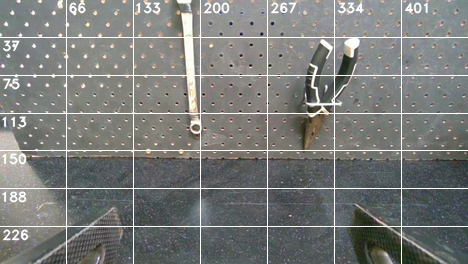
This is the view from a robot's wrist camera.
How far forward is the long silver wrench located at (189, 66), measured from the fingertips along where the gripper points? Something like 245 millimeters.
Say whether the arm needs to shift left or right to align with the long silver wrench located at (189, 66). Left, that's it.
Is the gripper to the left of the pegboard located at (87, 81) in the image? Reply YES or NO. NO
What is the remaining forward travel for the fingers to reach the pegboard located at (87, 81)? 245 millimeters in the pointing direction.
